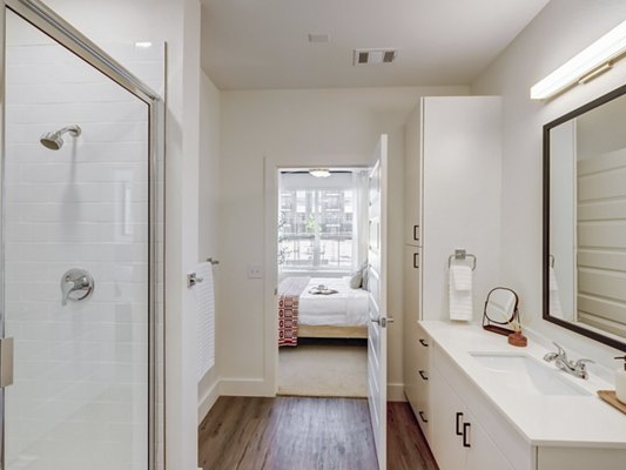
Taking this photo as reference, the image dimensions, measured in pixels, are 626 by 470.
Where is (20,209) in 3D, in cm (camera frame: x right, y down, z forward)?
(-118, -10, 143)

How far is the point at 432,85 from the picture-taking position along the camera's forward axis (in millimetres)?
2938

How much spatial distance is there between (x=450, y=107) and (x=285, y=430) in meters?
2.51

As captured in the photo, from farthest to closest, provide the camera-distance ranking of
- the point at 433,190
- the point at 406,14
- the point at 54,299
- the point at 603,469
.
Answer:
the point at 433,190
the point at 406,14
the point at 54,299
the point at 603,469

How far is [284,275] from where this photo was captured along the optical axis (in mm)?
6571

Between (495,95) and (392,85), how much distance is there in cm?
81

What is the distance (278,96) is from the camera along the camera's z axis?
3.05m

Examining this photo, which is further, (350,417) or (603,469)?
(350,417)

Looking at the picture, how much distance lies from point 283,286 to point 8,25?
167 inches

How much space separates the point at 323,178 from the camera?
6644 millimetres

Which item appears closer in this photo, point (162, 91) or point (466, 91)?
point (162, 91)

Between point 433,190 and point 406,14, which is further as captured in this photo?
point 433,190

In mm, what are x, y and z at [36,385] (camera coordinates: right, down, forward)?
(-1223, 668, 1577)

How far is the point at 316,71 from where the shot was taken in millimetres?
2674

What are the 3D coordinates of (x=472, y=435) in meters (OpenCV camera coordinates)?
(0.69, 0.86, 1.53)

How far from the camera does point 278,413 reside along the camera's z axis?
9.16ft

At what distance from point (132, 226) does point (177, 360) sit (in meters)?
0.68

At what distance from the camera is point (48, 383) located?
161cm

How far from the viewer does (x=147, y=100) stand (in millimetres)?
1653

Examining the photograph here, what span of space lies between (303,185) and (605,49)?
216 inches

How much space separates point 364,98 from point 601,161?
1.92 metres

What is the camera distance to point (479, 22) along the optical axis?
2053 mm

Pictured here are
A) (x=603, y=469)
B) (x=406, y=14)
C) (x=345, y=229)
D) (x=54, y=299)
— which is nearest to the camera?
(x=603, y=469)
